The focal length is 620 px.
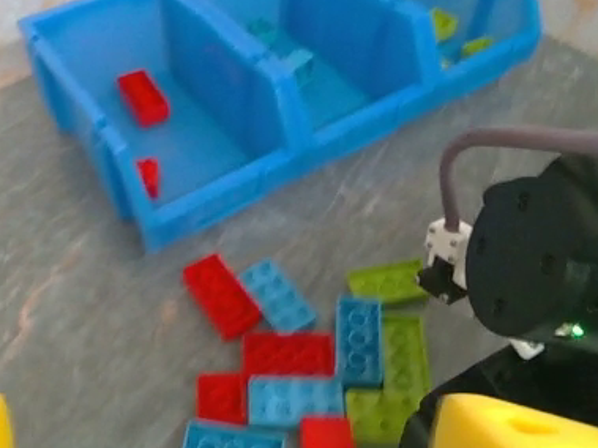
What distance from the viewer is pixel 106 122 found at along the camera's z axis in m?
0.452

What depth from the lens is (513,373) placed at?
303mm

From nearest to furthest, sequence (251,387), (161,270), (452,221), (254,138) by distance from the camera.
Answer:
(452,221)
(251,387)
(161,270)
(254,138)

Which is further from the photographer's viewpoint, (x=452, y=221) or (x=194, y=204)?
(x=194, y=204)

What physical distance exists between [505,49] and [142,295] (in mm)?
427

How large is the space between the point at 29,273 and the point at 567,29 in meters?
0.689

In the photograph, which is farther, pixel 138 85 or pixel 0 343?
pixel 138 85

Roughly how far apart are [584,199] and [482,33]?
0.548 meters

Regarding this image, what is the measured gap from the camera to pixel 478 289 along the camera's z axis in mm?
245

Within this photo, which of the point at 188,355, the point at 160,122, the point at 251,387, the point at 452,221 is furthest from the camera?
the point at 160,122

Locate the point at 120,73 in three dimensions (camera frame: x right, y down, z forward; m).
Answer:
(-0.185, -0.157, 0.622)

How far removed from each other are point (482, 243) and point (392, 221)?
310 mm

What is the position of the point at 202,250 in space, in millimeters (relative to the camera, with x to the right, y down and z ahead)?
(-82, 22, 521)

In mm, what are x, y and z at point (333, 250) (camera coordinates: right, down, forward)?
(28, 21, 533)

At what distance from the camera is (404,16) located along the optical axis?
0.564 metres

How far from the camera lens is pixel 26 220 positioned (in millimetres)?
526

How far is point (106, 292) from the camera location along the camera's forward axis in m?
0.487

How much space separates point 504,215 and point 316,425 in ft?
0.738

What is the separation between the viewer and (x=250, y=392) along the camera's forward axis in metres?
0.426

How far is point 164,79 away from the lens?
25.59 inches

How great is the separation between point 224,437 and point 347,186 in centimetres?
26.1

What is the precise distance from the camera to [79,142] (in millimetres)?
588

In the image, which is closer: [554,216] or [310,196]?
[554,216]
